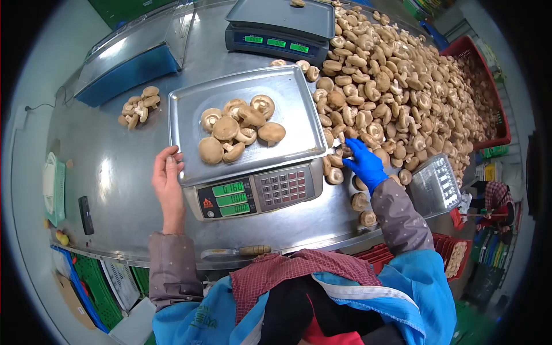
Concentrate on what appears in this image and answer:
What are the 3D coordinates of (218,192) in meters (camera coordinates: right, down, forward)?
(-0.121, 0.037, 0.400)

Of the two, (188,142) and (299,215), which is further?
(299,215)

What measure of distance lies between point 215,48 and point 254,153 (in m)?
0.45

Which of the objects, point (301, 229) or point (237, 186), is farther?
point (301, 229)

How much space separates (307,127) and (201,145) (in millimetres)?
227

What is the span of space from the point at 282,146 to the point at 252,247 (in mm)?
275

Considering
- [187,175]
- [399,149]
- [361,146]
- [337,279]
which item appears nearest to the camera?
[337,279]

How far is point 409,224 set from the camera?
0.884ft

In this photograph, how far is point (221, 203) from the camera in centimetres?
41.2

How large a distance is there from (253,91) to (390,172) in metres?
0.50

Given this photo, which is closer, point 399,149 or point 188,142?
point 188,142

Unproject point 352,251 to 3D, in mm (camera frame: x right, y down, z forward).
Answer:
(681, 622, 1252)

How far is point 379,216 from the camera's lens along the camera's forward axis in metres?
0.35

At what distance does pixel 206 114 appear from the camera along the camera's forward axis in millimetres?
326

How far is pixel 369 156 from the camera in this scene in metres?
0.37

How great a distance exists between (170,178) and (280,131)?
219mm

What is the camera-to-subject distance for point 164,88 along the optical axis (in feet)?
1.53

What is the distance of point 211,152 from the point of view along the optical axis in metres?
0.32

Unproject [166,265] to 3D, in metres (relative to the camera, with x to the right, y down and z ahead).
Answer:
(-0.178, 0.152, 0.235)

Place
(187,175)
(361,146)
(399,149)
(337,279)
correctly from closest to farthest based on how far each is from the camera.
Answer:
(337,279), (187,175), (361,146), (399,149)

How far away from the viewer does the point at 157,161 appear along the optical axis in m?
0.26

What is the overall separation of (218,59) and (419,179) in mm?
782

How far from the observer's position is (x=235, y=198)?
1.364 ft
